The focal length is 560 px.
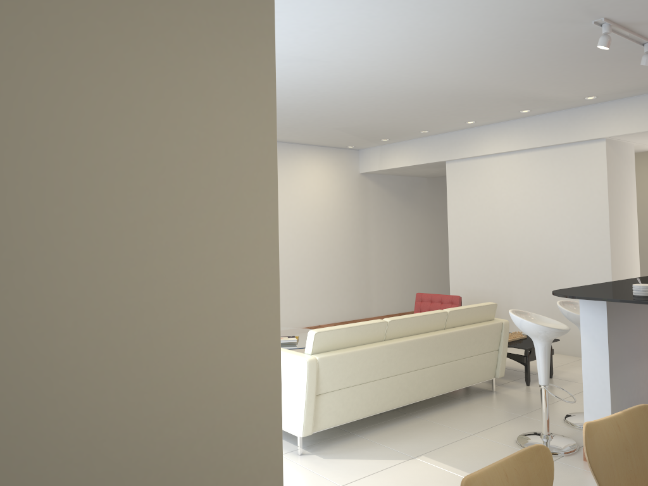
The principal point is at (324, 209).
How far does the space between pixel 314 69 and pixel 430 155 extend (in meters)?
4.19

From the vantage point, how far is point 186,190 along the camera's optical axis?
1906 millimetres

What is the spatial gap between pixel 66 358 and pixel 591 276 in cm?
683

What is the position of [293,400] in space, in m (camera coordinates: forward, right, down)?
(4.20, -0.23, 1.43)

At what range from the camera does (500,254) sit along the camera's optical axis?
8100 millimetres

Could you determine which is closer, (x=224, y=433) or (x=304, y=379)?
(x=224, y=433)

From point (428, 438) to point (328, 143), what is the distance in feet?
19.4

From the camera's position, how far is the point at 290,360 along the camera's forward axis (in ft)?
13.9

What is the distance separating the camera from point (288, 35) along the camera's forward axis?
4.34 m

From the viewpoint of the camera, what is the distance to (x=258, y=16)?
2.12 metres

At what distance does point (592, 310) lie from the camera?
3950mm

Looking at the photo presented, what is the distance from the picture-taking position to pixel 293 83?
18.8 ft

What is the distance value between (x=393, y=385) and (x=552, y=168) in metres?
4.24

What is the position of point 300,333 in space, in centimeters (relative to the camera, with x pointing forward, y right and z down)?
(705, -29, 156)

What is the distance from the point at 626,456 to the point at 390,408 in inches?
104

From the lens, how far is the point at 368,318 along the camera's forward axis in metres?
10.3

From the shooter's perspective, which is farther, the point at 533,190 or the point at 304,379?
the point at 533,190

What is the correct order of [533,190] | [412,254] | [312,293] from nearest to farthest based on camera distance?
[533,190] → [312,293] → [412,254]

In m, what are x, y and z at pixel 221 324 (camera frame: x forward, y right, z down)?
(1.96, -0.36, 0.40)

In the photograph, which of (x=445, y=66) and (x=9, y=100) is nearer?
(x=9, y=100)

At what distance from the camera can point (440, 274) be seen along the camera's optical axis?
1162cm

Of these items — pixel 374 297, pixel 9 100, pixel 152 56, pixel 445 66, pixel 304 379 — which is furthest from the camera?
pixel 374 297

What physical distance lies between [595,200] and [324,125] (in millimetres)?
3686
